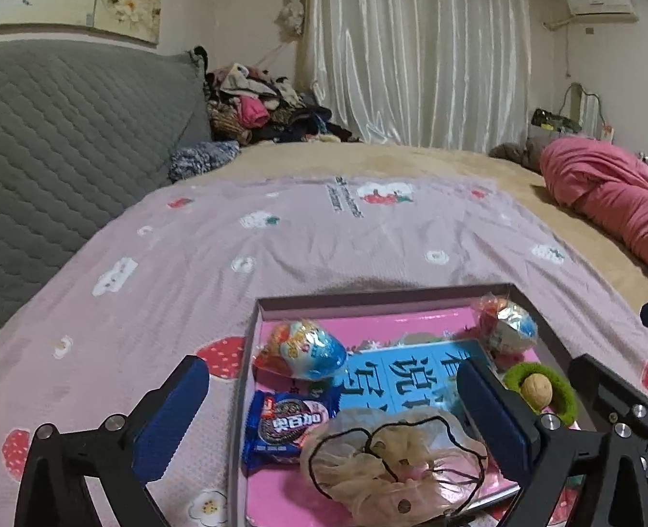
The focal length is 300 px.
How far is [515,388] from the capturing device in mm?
202

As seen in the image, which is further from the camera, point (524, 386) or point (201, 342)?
point (201, 342)

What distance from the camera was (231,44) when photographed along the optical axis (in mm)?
1898

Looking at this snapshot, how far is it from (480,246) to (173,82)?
1.306 metres

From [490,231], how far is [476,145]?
244.2cm

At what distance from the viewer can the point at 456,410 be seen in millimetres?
210

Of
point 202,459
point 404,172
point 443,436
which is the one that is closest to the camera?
point 443,436

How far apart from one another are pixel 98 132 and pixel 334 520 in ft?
3.017

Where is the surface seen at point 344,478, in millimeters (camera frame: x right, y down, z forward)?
(10, 122, 137)

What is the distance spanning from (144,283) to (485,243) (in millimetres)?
518

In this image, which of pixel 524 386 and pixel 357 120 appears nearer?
pixel 524 386

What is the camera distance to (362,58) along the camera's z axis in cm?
192.1

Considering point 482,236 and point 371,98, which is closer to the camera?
point 482,236

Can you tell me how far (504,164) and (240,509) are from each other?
1561 mm

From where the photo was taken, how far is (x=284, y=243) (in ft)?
1.451

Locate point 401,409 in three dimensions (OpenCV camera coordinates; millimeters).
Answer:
(63, 119, 217)

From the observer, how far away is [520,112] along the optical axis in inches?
86.90

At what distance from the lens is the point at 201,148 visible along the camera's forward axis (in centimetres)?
108.6

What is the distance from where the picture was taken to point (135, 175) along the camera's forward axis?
2.482 ft

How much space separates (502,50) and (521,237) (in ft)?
8.985

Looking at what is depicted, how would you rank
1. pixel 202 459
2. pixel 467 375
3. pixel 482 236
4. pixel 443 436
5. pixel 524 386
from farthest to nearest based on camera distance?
pixel 482 236 → pixel 524 386 → pixel 202 459 → pixel 443 436 → pixel 467 375

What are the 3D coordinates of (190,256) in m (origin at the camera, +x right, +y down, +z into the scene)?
(-0.201, -0.012, 0.418)

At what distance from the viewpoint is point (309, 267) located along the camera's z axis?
0.384m
